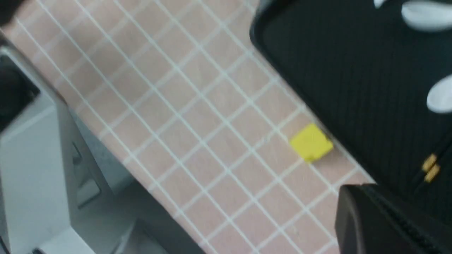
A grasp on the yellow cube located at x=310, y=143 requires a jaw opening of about 3.6 cm.
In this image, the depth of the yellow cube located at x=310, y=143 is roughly 35.1 cm.
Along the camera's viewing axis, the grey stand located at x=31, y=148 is 45.4 cm out.
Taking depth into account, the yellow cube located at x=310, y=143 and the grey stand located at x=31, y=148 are 38.3 cm apart.
